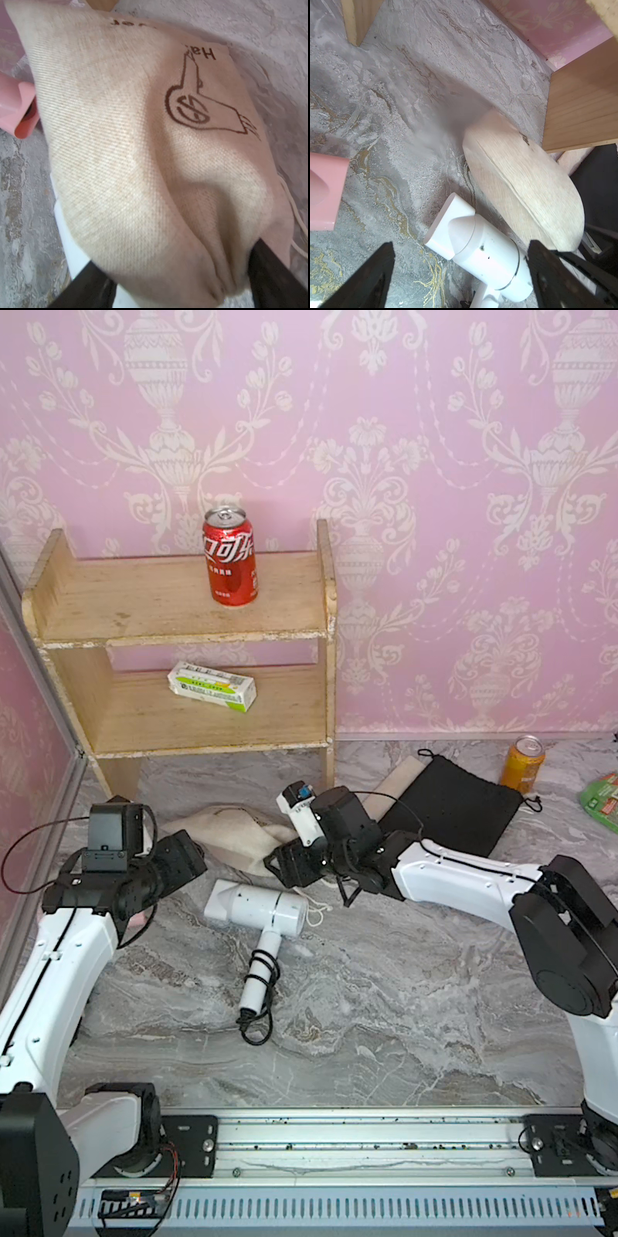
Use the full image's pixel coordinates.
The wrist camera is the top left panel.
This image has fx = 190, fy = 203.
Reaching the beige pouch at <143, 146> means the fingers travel 1.5 cm left, 5.1 cm up and 0.2 cm forward.
